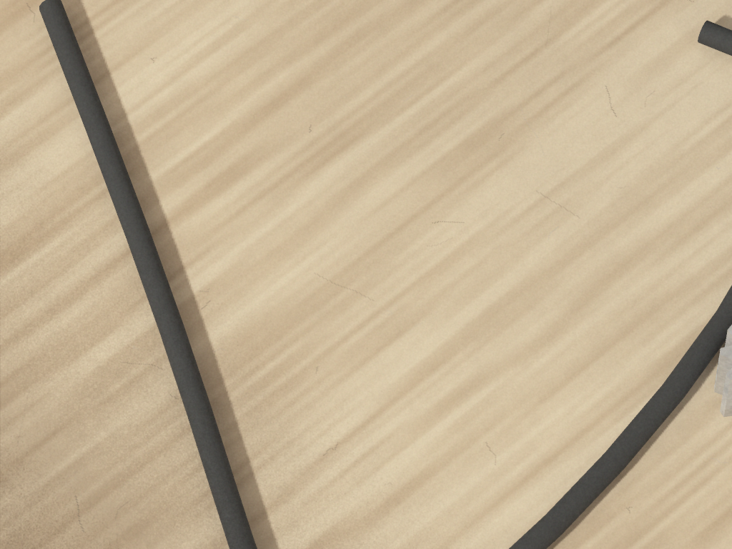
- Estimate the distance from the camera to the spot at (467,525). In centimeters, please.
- 84.6 cm
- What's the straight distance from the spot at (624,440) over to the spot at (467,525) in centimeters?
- 4.6 cm
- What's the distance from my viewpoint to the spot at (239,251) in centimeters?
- 88.9 cm
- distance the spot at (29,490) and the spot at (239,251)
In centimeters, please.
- 8.8 cm
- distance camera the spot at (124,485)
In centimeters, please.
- 85.3 cm
